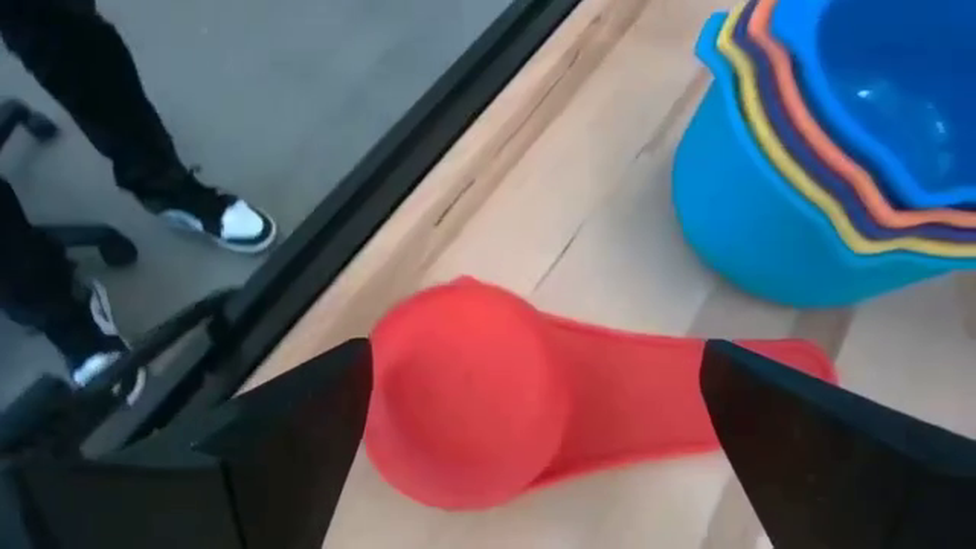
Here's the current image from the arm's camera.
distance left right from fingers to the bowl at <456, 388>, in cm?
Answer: left: 1.9 cm
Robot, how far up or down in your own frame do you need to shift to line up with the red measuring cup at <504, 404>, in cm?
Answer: down: 0.7 cm
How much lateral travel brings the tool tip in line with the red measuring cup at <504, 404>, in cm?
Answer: left: 0.9 cm
